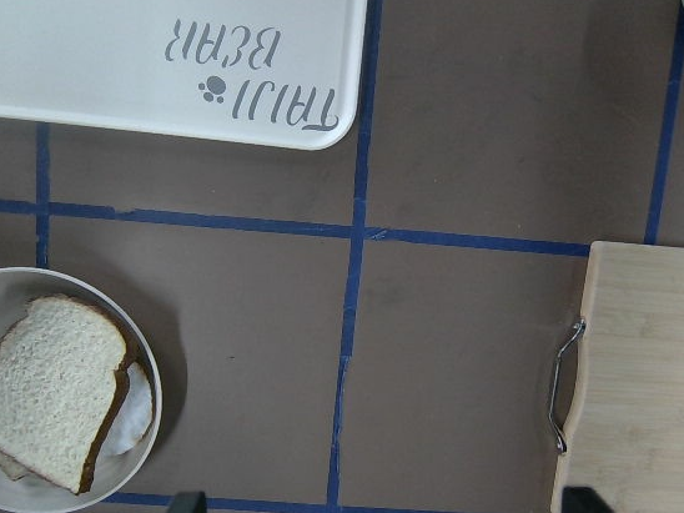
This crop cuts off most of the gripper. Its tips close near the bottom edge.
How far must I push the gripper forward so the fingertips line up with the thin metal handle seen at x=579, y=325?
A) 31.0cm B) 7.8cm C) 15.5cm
A

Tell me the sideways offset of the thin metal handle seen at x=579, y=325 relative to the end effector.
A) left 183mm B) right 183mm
B

